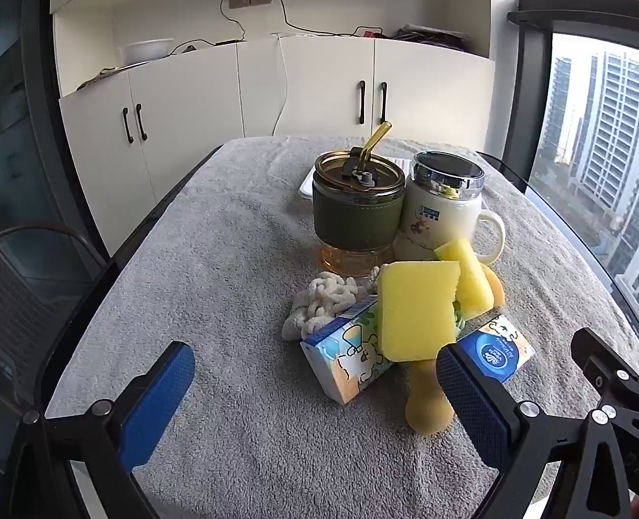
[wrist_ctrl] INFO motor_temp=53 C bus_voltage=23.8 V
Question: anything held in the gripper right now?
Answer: No, the jaws are open and not gripping anything.

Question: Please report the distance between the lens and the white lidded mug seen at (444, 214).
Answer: approximately 25.6 cm

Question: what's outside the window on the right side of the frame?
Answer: high-rise buildings

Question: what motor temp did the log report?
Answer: 53 C

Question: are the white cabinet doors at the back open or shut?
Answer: shut

